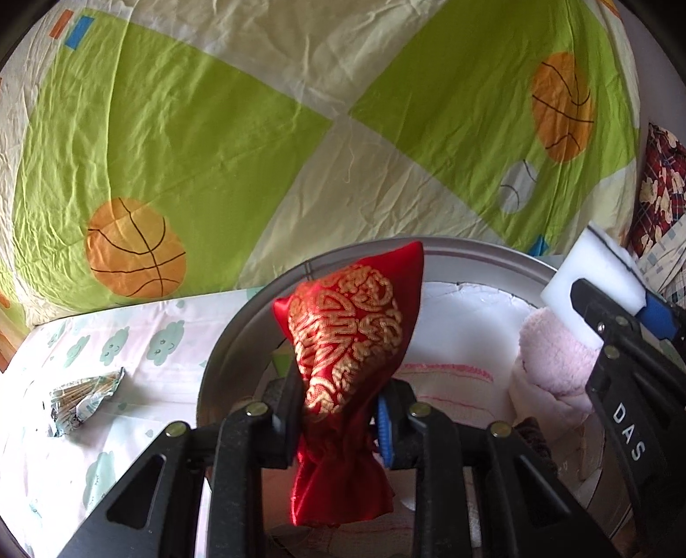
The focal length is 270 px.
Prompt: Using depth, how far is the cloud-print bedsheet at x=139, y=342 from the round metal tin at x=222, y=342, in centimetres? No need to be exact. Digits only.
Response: 20

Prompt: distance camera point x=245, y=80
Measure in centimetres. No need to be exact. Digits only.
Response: 17

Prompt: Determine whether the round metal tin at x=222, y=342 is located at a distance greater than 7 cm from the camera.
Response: yes

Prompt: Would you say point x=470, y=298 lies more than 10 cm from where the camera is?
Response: yes

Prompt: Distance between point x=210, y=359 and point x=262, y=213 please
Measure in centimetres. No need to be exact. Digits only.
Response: 17

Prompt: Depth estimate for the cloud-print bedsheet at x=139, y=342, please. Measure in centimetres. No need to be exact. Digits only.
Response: 24

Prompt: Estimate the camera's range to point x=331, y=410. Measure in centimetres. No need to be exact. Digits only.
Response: 8

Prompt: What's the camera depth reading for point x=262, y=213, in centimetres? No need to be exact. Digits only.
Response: 26

